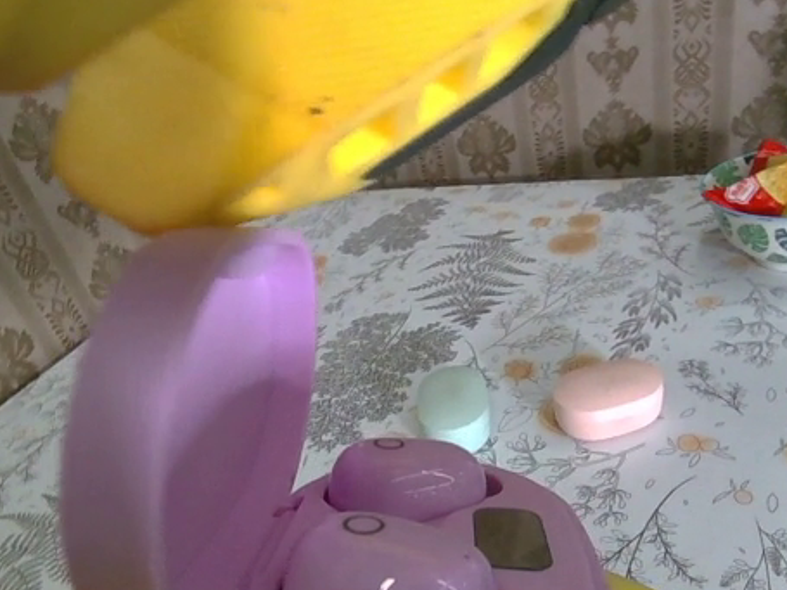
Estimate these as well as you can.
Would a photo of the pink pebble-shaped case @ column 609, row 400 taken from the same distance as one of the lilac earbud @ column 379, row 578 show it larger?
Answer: yes
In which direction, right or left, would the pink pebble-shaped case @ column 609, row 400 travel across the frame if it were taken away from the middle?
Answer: right
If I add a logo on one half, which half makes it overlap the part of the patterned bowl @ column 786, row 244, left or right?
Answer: right
